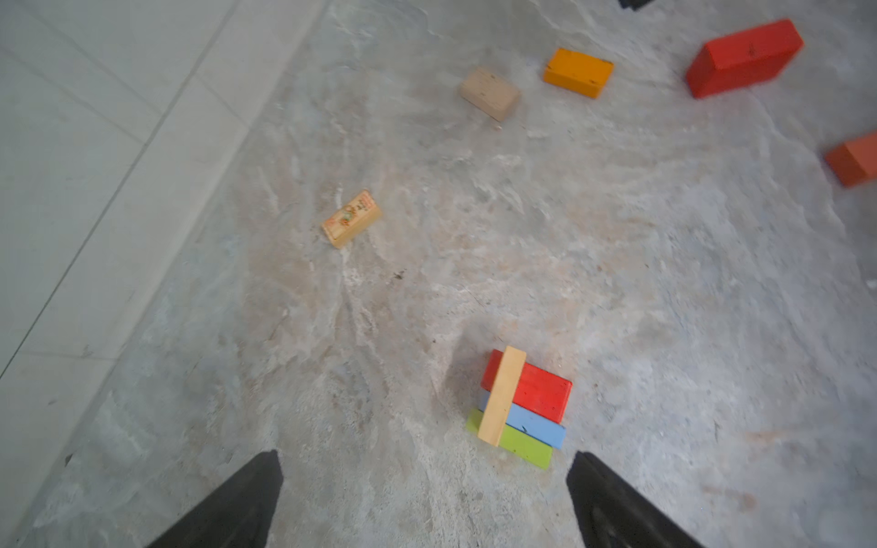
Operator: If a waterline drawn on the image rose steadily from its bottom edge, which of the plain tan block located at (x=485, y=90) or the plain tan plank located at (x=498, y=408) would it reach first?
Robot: the plain tan plank
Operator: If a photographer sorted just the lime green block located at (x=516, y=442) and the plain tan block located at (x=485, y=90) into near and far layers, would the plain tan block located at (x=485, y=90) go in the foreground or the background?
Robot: the background
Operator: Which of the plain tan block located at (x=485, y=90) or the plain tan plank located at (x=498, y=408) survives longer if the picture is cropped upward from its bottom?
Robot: the plain tan block
